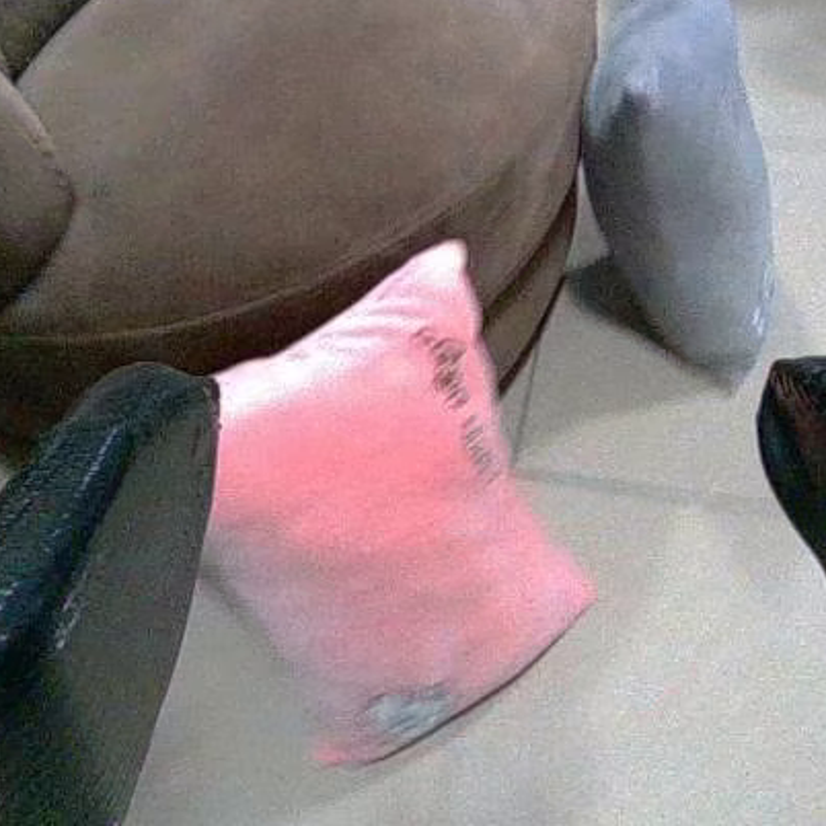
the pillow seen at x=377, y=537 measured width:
0.210 m
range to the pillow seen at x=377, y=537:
0.542 m
